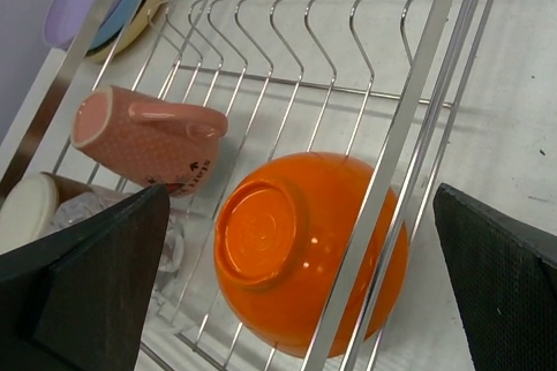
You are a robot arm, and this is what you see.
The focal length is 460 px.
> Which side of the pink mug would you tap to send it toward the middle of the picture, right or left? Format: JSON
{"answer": "left"}
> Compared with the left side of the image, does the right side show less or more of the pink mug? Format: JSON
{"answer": "less"}
